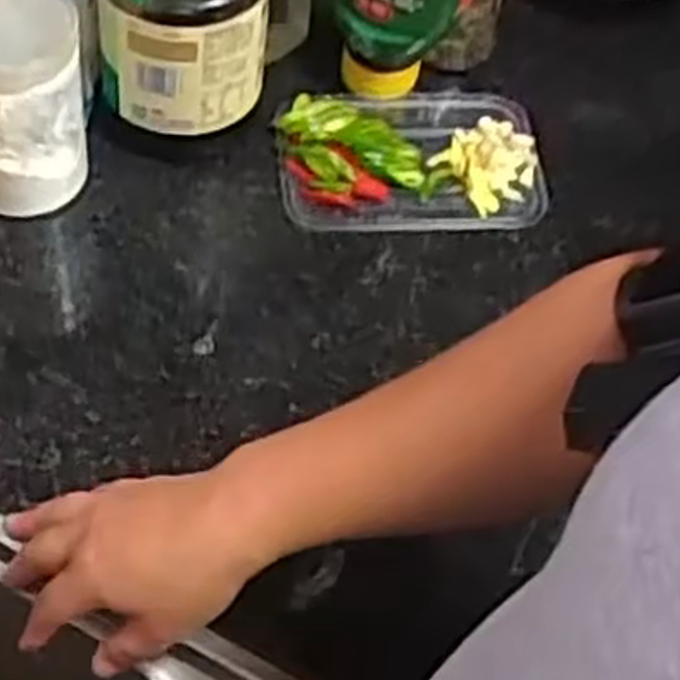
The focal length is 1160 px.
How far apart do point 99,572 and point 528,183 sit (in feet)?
1.364

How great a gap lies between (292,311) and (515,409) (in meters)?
0.289

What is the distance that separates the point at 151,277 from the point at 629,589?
497mm

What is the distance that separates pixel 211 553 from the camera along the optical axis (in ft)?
1.628

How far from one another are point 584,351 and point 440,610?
1.130ft

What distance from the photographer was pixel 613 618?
0.889ft

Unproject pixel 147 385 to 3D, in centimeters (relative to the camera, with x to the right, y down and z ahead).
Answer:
(-11.2, 2.7, 66.5)

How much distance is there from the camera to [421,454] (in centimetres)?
46.7

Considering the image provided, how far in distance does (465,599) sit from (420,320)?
188 mm

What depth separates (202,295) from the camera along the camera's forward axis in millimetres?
720

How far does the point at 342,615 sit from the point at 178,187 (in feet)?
0.981

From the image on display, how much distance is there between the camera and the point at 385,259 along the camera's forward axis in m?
0.746

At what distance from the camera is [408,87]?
0.825 meters

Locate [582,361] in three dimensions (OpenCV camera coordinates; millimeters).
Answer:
(90, 9, 456)

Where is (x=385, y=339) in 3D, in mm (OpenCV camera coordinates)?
(26, 1, 702)

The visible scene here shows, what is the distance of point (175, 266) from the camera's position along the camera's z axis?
73.1 cm

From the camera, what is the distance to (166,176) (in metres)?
0.771

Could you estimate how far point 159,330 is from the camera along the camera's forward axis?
695mm
